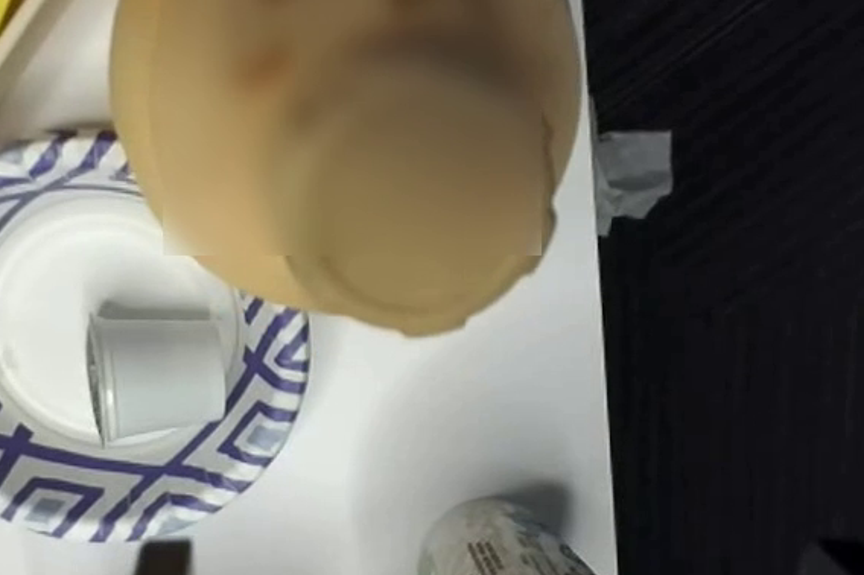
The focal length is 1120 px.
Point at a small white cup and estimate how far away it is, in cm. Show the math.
Pixel: (166, 378)
Edge pixels: (89, 373), (228, 365)
Size in the image = √((228 − 89)² + (373 − 365)²) = 139 px
True size ≈ 4.9 cm
Distance = focal length × true size ÷ size in the image = 1120 × 4.9 ÷ 139 = 39.5 cm
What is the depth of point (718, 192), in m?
1.25
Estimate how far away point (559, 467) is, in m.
0.47
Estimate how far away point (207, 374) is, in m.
0.40
